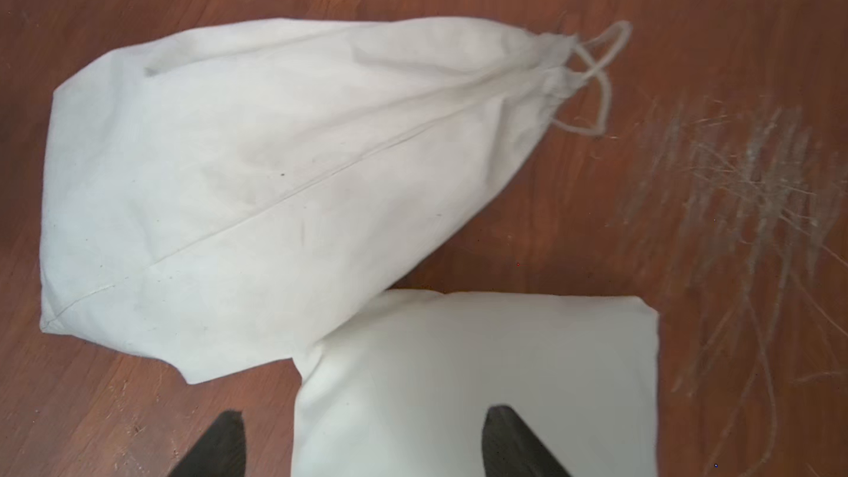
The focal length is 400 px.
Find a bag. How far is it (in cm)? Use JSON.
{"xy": [267, 160], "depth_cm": 18.2}
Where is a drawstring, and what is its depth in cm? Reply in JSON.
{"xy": [617, 32], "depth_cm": 27.8}
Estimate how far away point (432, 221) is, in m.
0.186
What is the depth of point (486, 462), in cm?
10.2
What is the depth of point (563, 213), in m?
0.246
